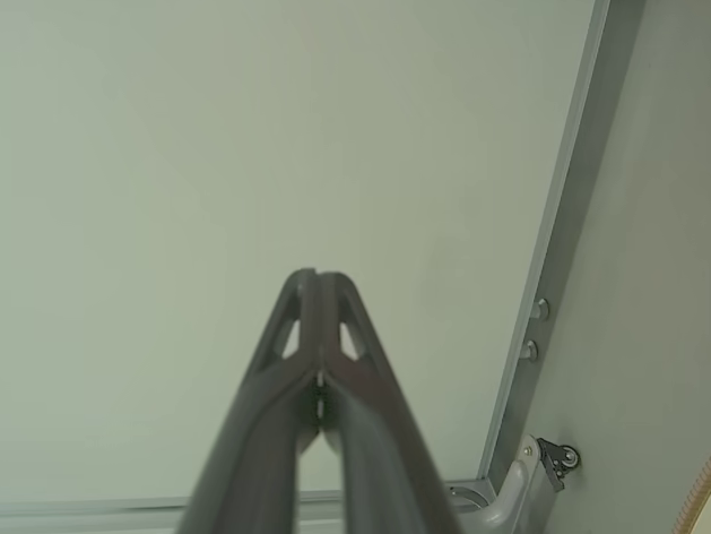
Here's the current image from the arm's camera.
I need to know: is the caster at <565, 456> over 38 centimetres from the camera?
Yes
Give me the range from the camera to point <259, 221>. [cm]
Looks like 75.9 centimetres.
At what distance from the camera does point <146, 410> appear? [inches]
Looks like 35.8 inches.
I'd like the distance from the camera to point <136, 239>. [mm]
Point <136, 239> sits about 747 millimetres away.
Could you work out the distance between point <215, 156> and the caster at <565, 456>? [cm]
roughly 67.2 centimetres
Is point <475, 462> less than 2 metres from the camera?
Yes
